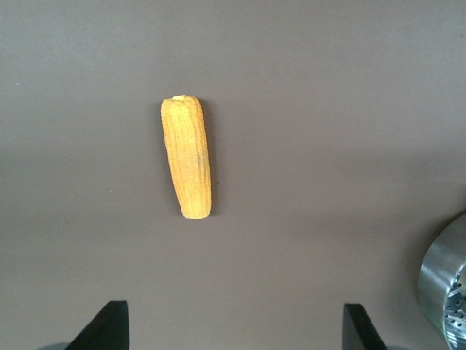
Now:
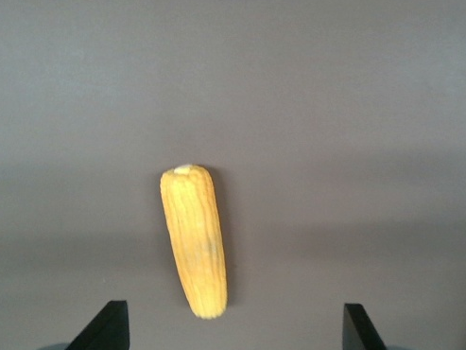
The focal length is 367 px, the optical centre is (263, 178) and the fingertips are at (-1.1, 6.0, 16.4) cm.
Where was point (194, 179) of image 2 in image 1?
[188, 104]
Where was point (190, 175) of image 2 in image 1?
[185, 101]
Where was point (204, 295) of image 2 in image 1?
[193, 199]
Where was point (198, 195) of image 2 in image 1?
[191, 117]
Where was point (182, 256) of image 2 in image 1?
[177, 166]
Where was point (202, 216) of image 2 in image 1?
[194, 134]
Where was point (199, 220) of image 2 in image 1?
[191, 137]
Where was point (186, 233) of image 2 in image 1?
[181, 147]
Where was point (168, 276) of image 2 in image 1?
[164, 189]
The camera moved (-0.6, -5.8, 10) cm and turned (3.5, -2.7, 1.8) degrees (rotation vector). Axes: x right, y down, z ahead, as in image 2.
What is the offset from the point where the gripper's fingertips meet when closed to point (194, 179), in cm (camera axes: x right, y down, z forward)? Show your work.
Match in image 1: (188, 104)
Lens distortion: small
With the camera's turn undone = (188, 104) rotated by (-3.5, 2.7, -1.8) degrees = (205, 130)
Disparity in y = 130 - 179 = -49 px
Pixels from centre = 130 - 178 = -48 px
Depth = (focal length * move down - pixels from centre * move ahead) / disparity = (367 * (-5.8) - (-48) * 10) / (-49) = (-2128.6 - (-480)) / (-49) = -1648.6 / (-49) = 33.6 cm
Right of the camera = (x - centre x) * depth / focal length = (194 - 263) * 33.6 / 367 = -6.3 cm
Down from the camera = (y - centre y) * depth / focal length = (179 - 178) * 33.6 / 367 = 0.1 cm
From the fingertips = (right, down, depth) - fingertips = (-6.3, 0.1, 33.6) - (-1.1, 6.0, 16.4) = (-5.2, -5.9, 17.2) cm
Is that point where the fingertips would close? no
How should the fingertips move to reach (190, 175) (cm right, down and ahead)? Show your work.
Match in image 1: (185, 101)
Lens distortion: small
With the camera's turn undone = (185, 101) rotated by (-3.5, 2.7, -1.8) degrees = (202, 127)
Disparity in y = 127 - 175 = -48 px
Pixels from centre = 127 - 178 = -51 px
Depth = (focal length * move down - pixels from centre * move ahead) / disparity = (367 * (-5.8) - (-51) * 10) / (-48) = (-2128.6 - (-510)) / (-48) = -1618.6 / (-48) = 33.7 cm
Right of the camera = (x - centre x) * depth / focal length = (190 - 263) * 33.7 / 367 = -6.7 cm
Down from the camera = (y - centre y) * depth / focal length = (175 - 178) * 33.7 / 367 = -0.3 cm
From the fingertips = (right, down, depth) - fingertips = (-6.7, -0.3, 33.7) - (-1.1, 6.0, 16.4) = (-5.6, -6.3, 17.3) cm
Is that point where the fingertips would close? no
